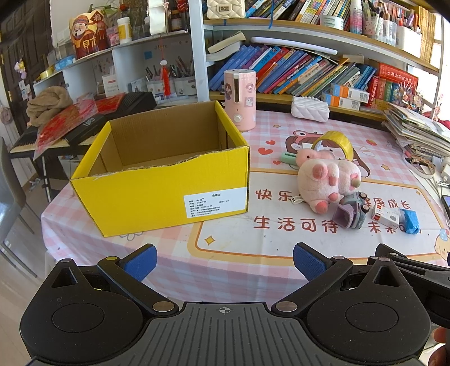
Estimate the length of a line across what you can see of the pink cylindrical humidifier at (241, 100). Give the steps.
Physical span ≈ 8.1 cm
Edges: (224, 100), (256, 100)
Apparent span = 256 - 224 = 32 px
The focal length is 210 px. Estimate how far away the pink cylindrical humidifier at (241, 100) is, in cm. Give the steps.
Distance from the camera = focal length · physical span / apparent span = 210 · 8.1 / 32 = 53.2 cm
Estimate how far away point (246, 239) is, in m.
0.287
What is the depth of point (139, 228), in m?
0.293
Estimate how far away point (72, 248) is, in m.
0.385
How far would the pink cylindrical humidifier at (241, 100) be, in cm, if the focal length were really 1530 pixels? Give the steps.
Distance from the camera = focal length · physical span / apparent span = 1530 · 8.1 / 32 = 387.3 cm
